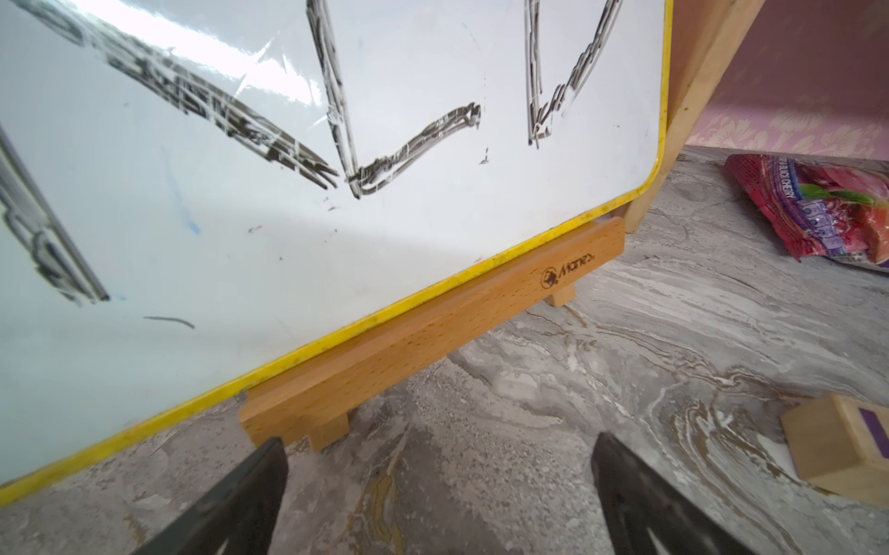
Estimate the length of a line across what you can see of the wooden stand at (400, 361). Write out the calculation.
True size: about 18.8 cm
Endpoints: (249, 437), (623, 250)
Apparent size = sqrt((623 - 249)^2 + (437 - 250)^2) = 418 px
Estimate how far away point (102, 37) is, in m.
0.080
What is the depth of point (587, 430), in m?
0.156
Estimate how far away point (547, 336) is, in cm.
19.2
